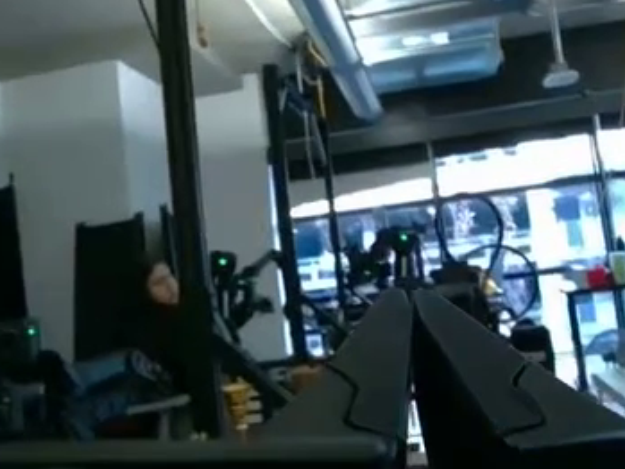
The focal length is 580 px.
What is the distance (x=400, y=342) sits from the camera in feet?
0.27

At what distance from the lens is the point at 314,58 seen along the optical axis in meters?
4.19

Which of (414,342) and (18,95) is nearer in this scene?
(414,342)

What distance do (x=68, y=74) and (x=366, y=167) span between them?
2.22m

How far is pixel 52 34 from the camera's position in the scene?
3.80 m

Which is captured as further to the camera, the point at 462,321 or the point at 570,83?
the point at 570,83

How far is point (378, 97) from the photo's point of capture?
4.42 meters

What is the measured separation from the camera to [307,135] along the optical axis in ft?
13.65

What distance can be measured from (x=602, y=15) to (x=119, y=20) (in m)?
3.28

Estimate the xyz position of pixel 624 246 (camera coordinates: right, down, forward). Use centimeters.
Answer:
(226.7, 8.5, 403.8)

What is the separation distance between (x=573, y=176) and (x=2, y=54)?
4.07 meters

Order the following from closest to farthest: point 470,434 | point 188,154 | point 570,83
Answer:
point 470,434 → point 188,154 → point 570,83

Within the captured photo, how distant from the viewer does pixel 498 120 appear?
427.3cm

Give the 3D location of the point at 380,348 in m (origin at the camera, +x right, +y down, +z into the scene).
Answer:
(0.009, 0.015, 0.079)

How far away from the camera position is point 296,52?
414.2 cm

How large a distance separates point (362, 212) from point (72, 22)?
7.586 ft

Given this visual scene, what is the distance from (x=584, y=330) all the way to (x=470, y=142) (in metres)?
1.60

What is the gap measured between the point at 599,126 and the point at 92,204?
367.9 cm

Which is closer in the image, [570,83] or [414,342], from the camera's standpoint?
[414,342]

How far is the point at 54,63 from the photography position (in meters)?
4.15

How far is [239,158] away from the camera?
163.71 inches

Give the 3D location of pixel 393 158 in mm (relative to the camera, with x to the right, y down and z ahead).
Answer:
(630, -588, 4448)

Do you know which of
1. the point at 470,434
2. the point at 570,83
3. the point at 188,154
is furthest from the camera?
the point at 570,83
